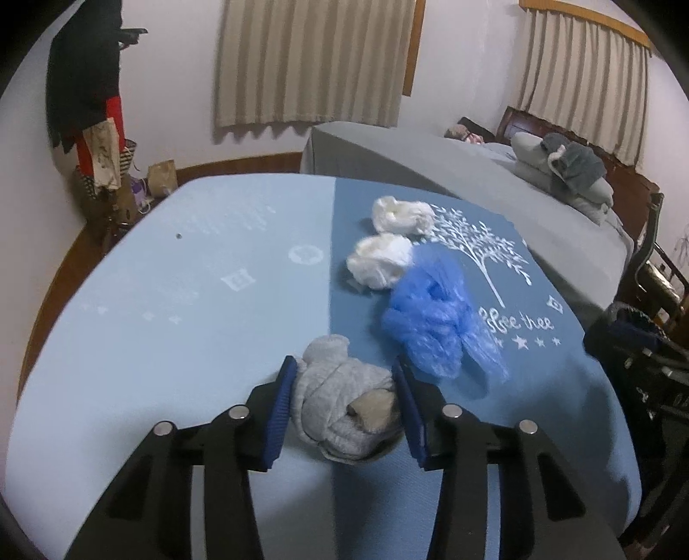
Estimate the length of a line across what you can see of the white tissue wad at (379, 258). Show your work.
True span ~ 5.0 cm
Endpoints: (360, 283), (398, 235)
Apparent span = sqrt((398 - 360)**2 + (283 - 235)**2) = 61 px
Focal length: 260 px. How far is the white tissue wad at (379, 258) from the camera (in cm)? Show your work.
Distance from the camera = focal length * true span / apparent span = 260 * 5.0 / 61 = 21.3 cm
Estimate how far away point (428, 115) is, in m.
2.18
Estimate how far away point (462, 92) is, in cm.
207.6
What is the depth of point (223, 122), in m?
1.43
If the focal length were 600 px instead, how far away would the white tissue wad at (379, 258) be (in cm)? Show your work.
Distance from the camera = focal length * true span / apparent span = 600 * 5.0 / 61 = 49.2 cm
